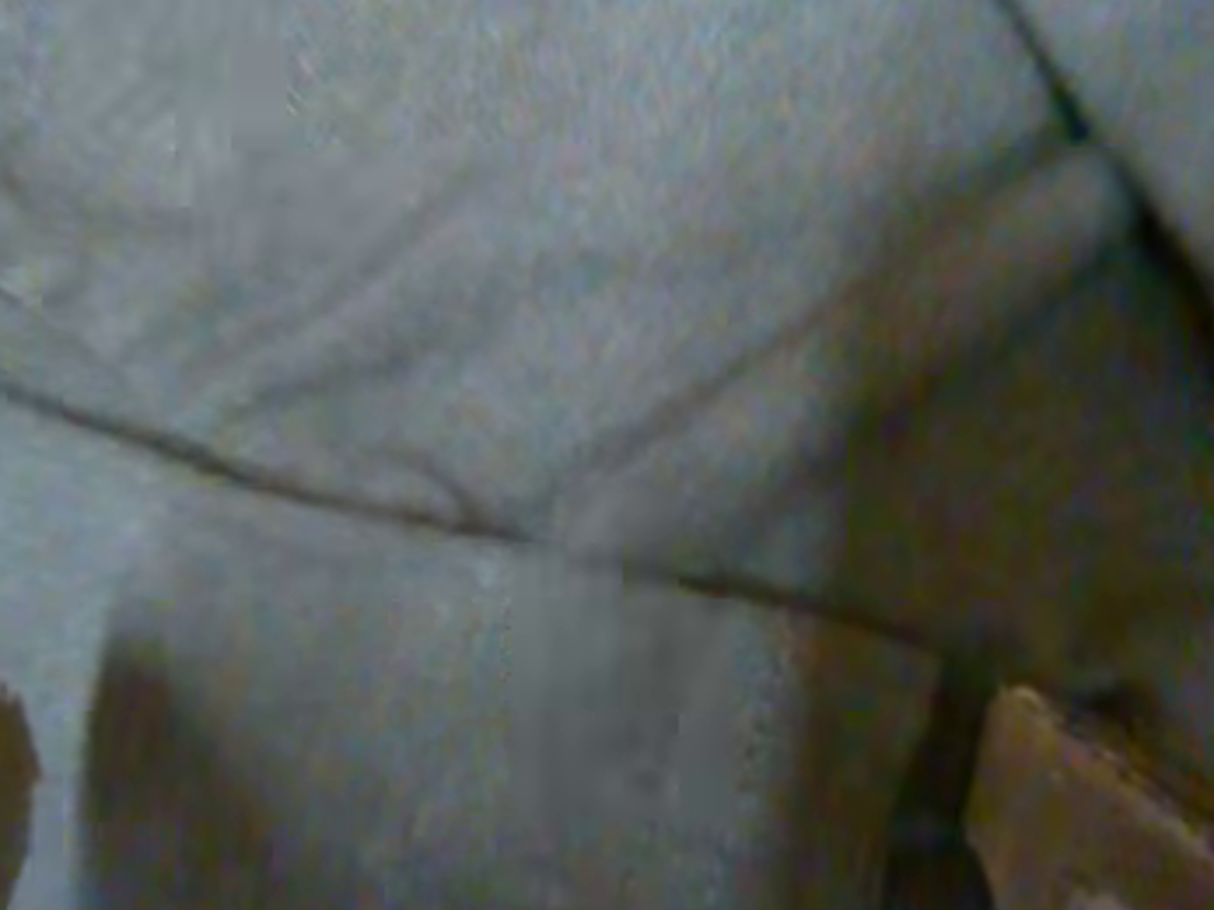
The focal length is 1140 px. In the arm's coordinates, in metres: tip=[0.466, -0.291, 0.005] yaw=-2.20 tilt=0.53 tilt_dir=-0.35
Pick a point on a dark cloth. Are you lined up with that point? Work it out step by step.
Dark cloth: at (516, 250)
Spot straight below the gripper: (519, 710)
Offset right in the picture: about -0.001 m
Offset up in the picture: about 0.044 m
Picture right, in the arm's axes = (cos(yaw), sin(yaw)) = (cos(-2.20), sin(-2.20)) = (-0.589, -0.808)
Picture up, in the arm's axes = (-sin(yaw), cos(yaw)) = (0.808, -0.589)
Move = offset right * picture right + offset up * picture up = -0.001 * (-0.589, -0.808) + 0.044 * (0.808, -0.589) = (0.036, -0.025) m
Goal = tip + move = (0.466, -0.291) + (0.036, -0.025) = (0.502, -0.316) m
Distance to move = sqrt(0.036^2 + (-0.025)^2) = 0.044 m
Lined up (within 0.02 m)? 0.044 >= 0.02, so no
